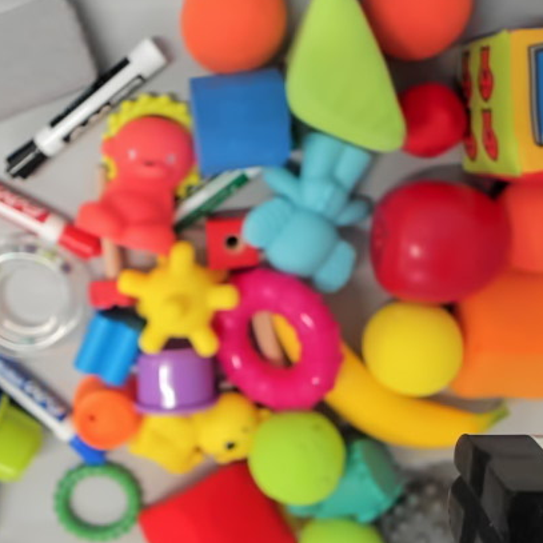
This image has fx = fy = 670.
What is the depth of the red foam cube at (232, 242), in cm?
42.5
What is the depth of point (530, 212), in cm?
40.3
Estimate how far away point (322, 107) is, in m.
0.35
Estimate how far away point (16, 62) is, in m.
0.39
